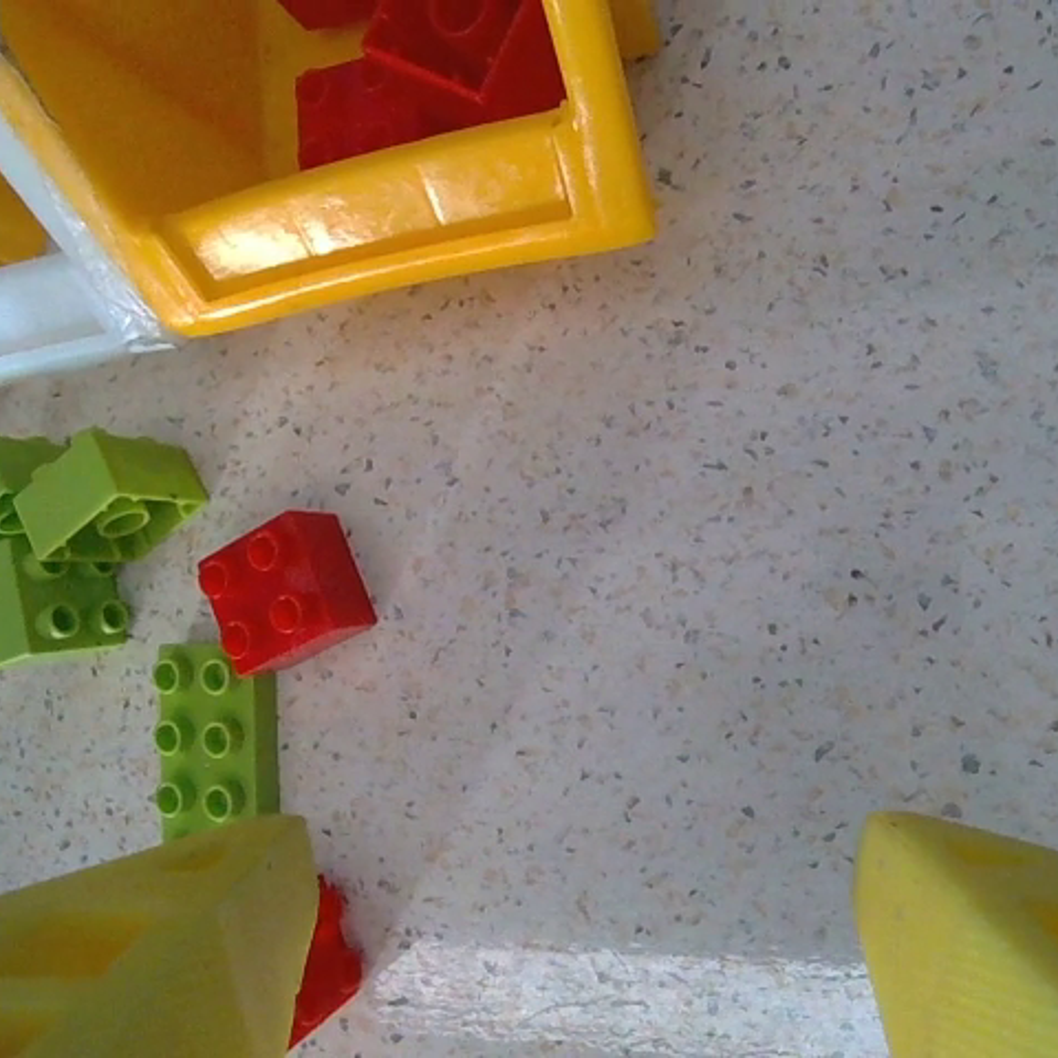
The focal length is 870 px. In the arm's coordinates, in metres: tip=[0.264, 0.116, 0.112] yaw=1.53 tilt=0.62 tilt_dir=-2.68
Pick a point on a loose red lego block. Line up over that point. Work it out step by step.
Loose red lego block: at (285, 591)
Where the gripper would land: (733, 726)
Error right in the picture ≈ -0.102 m
Error up in the picture ≈ 0.031 m
Picture right, in the arm's axes = (cos(yaw), sin(yaw)) = (cos(1.53), sin(1.53)) = (0.041, 0.999)
Picture up, in the arm's axes = (-sin(yaw), cos(yaw)) = (-0.999, 0.041)
Move = error right * picture right + error up * picture up = -0.102 * (0.041, 0.999) + 0.031 * (-0.999, 0.041) = (-0.035, -0.101) m
Target = tip + move = (0.264, 0.116) + (-0.035, -0.101) = (0.229, 0.015) m
Distance to move = sqrt((-0.035)^2 + (-0.101)^2) = 0.107 m
Already lined up (within 0.02 m)? 0.107 >= 0.02, so no
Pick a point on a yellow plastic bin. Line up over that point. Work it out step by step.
Yellow plastic bin: at (413, 210)
Where the gripper would land: (733, 726)
Error right in the picture ≈ -0.055 m
Error up in the picture ≈ 0.108 m
Picture right, in the arm's axes = (cos(yaw), sin(yaw)) = (cos(1.53), sin(1.53)) = (0.041, 0.999)
Picture up, in the arm's axes = (-sin(yaw), cos(yaw)) = (-0.999, 0.041)
Move = error right * picture right + error up * picture up = -0.055 * (0.041, 0.999) + 0.108 * (-0.999, 0.041) = (-0.110, -0.051) m
Target = tip + move = (0.264, 0.116) + (-0.110, -0.051) = (0.154, 0.065) m
Distance to move = sqrt((-0.110)^2 + (-0.051)^2) = 0.121 m
Already lined up (within 0.02 m)? 0.121 >= 0.02, so no
